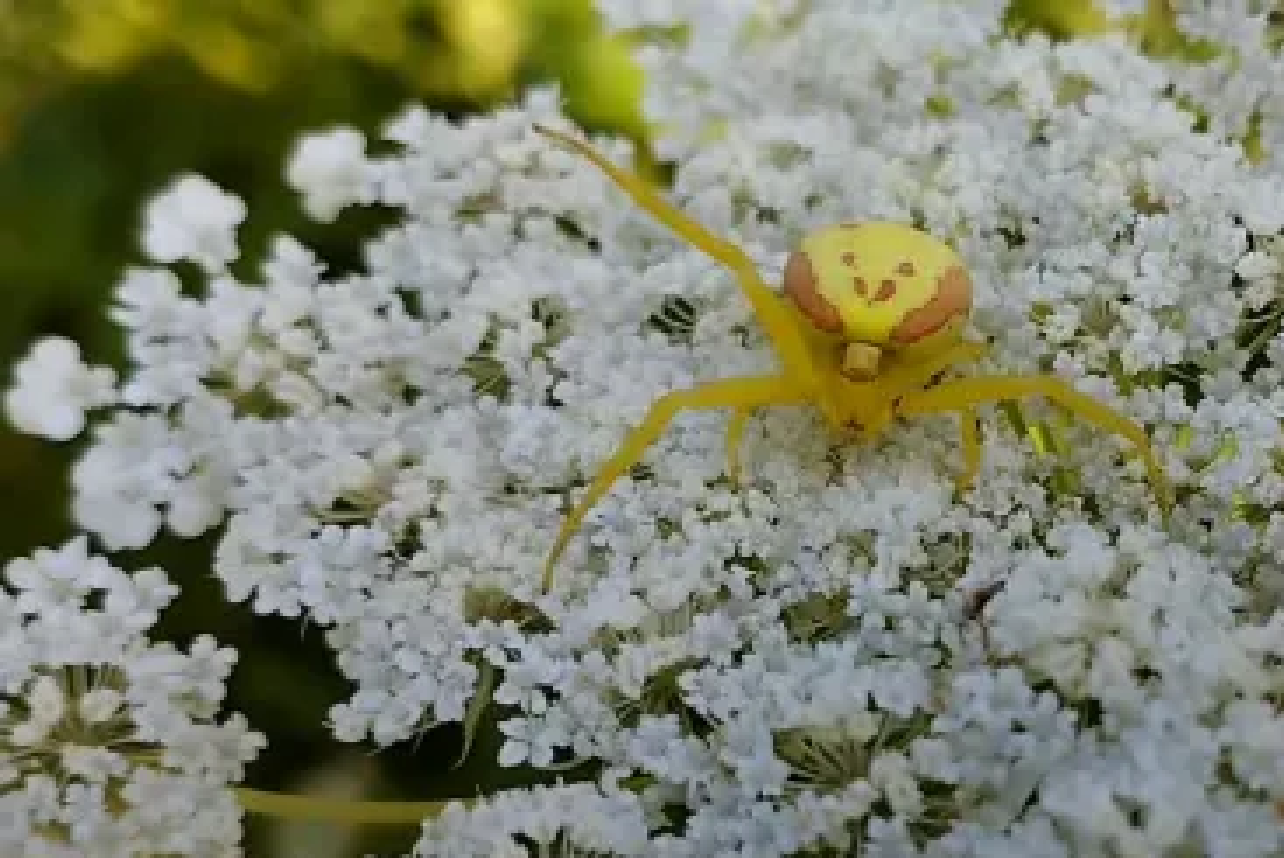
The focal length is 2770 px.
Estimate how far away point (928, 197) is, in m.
0.096
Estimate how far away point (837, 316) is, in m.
0.089
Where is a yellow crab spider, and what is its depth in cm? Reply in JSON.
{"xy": [844, 344], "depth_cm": 8.9}
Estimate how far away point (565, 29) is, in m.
0.114
